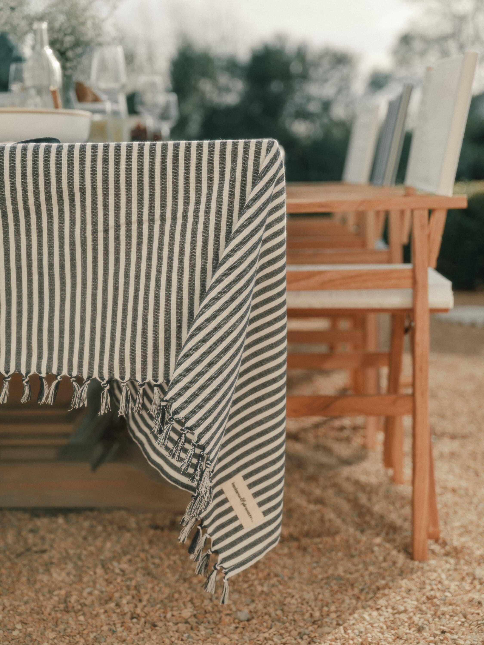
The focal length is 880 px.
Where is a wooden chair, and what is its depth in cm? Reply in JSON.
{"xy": [395, 284], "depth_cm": 146.8}
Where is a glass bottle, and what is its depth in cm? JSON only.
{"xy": [42, 71], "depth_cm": 159.1}
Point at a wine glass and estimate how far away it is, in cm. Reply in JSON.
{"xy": [150, 99], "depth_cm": 215.5}
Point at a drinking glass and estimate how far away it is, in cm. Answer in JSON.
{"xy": [108, 69], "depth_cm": 177.1}
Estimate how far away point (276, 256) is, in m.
1.22
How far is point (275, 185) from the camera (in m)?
1.20
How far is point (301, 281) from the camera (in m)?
1.46
